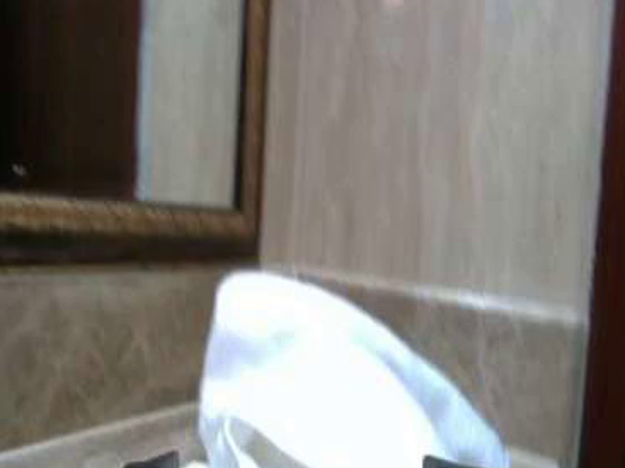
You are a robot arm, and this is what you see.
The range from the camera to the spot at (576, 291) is 56.2 cm.
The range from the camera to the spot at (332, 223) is 71.8 cm.
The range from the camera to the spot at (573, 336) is 55.6 cm.
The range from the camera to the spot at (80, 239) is 49.1 cm.
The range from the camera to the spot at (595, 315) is 53.6 cm.
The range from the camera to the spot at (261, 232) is 69.3 cm.
